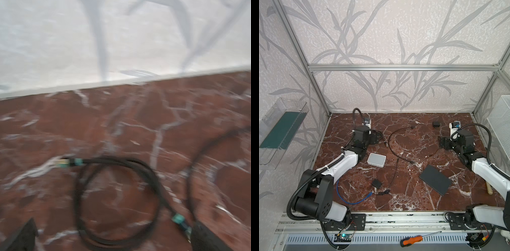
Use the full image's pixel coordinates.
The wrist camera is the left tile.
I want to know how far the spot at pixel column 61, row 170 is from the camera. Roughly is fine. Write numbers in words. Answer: Twenty-nine centimetres
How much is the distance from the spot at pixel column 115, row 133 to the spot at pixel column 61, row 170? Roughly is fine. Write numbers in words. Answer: Twelve centimetres
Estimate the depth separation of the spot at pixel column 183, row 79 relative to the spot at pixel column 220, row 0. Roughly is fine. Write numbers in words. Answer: Seven centimetres
